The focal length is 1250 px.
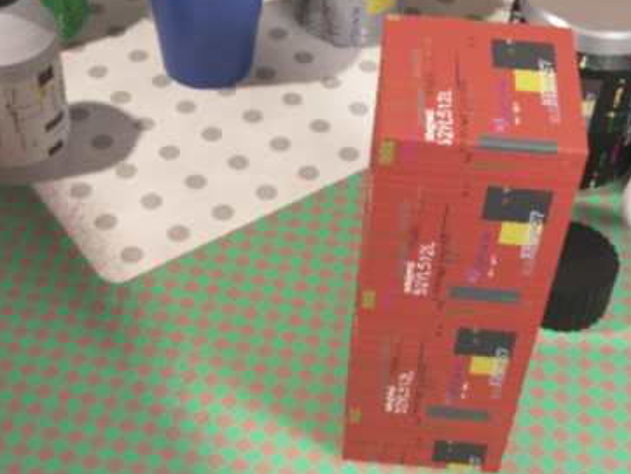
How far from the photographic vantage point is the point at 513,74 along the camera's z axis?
18.21 inches

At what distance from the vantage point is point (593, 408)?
615 mm

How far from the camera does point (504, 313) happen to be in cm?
50.2

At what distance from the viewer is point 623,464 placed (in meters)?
0.594

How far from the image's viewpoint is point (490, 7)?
2.731 ft

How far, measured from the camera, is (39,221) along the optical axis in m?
0.682

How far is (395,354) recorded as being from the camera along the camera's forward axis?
52.6 cm
